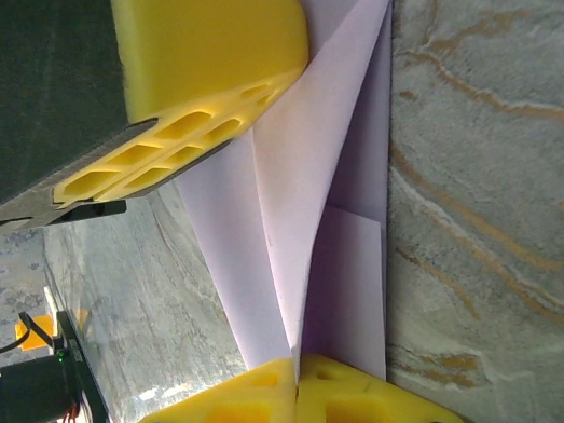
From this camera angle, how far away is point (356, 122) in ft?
0.263

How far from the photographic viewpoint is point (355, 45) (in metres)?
0.078

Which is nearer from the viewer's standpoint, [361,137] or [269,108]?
[361,137]

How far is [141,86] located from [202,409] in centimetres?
5.4

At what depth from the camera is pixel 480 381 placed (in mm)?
64

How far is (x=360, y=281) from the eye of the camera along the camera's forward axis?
3.20 inches

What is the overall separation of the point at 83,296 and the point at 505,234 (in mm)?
388

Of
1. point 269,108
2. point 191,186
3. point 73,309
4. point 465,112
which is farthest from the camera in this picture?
point 73,309

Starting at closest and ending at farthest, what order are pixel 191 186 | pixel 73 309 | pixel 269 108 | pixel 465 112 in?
pixel 465 112 < pixel 269 108 < pixel 191 186 < pixel 73 309

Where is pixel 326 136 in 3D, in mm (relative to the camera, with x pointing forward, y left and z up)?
(85, -9, 15)

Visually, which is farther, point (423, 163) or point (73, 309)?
point (73, 309)

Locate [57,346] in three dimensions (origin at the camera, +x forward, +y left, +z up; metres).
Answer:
(0.466, 0.248, -0.150)

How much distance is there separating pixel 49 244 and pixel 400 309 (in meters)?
0.606

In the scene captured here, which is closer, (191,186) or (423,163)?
(423,163)

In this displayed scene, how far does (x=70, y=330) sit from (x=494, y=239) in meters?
0.494

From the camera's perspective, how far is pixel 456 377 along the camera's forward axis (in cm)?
6.8

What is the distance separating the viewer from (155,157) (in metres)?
0.096

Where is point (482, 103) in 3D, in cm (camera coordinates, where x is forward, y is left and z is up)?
(6.1, -2.9, 1.6)

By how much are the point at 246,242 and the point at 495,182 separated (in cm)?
7.3

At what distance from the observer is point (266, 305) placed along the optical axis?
11.3cm

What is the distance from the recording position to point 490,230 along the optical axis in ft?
0.201

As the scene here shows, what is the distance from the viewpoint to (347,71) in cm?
7.9
